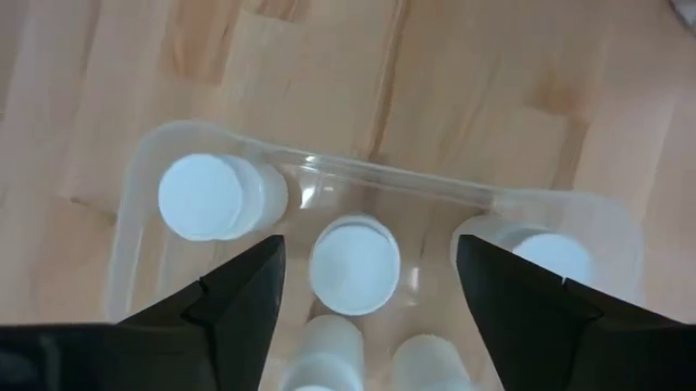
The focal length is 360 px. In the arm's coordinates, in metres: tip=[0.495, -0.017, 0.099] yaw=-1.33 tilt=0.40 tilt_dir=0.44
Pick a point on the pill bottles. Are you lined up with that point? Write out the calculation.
Pill bottles: pixel (353, 266)
Spot straight below the gripper: (378, 244)
Offset right in the image ≈ -0.009 m
Offset up in the image ≈ -0.009 m
Image right, in the arm's axes = (cos(yaw), sin(yaw)) = (cos(-1.33), sin(-1.33)) = (0.238, -0.971)
Image up, in the arm's axes = (-sin(yaw), cos(yaw)) = (0.971, 0.238)
Move = offset right * image right + offset up * image up = -0.009 * (0.238, -0.971) + (-0.009) * (0.971, 0.238) = (-0.011, 0.007) m
New position = tip + move = (0.495, -0.017) + (-0.011, 0.007) = (0.484, -0.010) m
Distance to move = sqrt((-0.011)^2 + 0.007^2) = 0.013 m
Lined up (within 0.02 m)? 0.013 < 0.02, so yes
